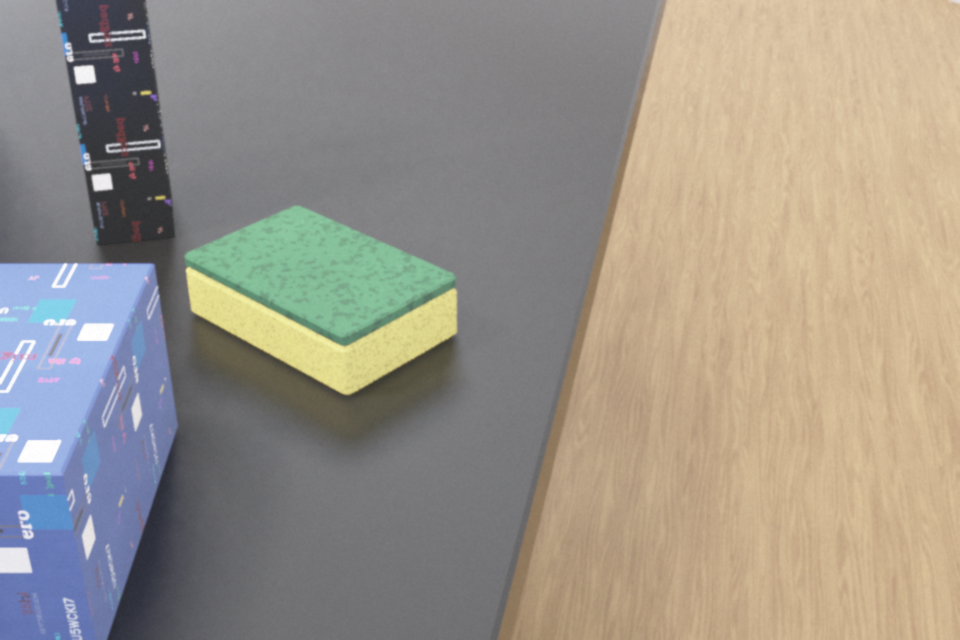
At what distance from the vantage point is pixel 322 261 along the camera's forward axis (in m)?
0.574

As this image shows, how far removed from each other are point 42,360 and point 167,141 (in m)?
0.353

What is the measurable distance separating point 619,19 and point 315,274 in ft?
1.493

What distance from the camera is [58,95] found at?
0.820 metres

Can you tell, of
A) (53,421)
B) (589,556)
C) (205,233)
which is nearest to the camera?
(53,421)

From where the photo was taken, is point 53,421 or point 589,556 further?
point 589,556

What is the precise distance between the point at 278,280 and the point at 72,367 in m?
0.147

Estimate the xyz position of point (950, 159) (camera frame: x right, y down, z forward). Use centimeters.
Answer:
(80.4, -27.4, 229.0)

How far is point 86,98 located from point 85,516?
27.4 centimetres

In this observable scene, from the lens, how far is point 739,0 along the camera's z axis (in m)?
3.042

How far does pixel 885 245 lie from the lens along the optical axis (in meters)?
2.021

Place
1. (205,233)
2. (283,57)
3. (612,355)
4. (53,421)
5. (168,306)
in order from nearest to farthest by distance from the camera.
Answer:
(53,421), (168,306), (205,233), (283,57), (612,355)

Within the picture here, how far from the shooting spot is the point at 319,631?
0.426m

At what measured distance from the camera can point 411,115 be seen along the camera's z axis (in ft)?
2.597

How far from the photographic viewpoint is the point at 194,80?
2.760 feet

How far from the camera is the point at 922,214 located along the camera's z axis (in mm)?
2110

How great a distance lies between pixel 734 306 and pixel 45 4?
3.728 ft

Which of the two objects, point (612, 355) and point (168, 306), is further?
point (612, 355)

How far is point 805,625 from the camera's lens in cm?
133.0

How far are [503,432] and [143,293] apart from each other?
0.146m

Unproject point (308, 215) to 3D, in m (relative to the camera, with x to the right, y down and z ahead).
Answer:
(-0.078, -0.048, 0.612)

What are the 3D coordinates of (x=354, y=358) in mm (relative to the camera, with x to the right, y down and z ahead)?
(-50, 15, 531)
